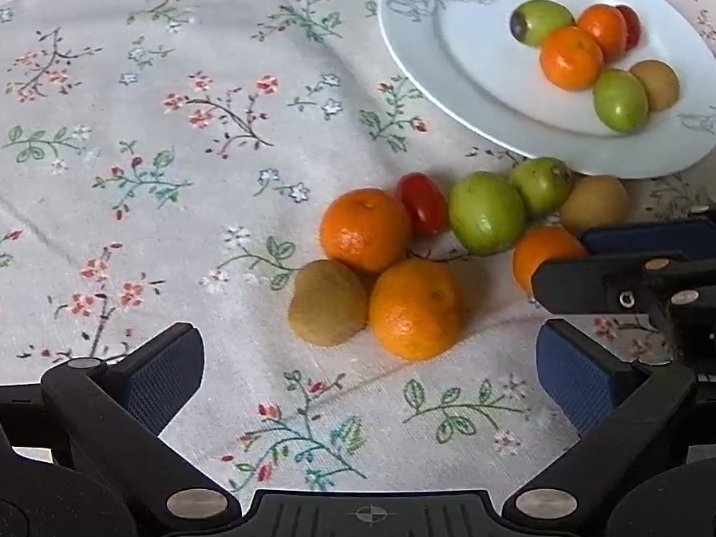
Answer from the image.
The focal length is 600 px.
Operator: how wide would u say the kiwi is
Report lengths in meters. Reply in plain English.
Robot: Measured across, the kiwi comes to 0.026 metres.
Operator: How far into the scene is the kiwi, counting from the camera? Report lengths in meters. Reply in plain English.
Robot: The kiwi has a depth from the camera of 0.195 metres.
Operator: Kindly provide the distance between the mandarin near [417, 308] and the kiwi near [328, 302]. Report lengths in meters. Reply in plain English.
Robot: The actual distance between the mandarin and the kiwi is close to 0.029 metres.
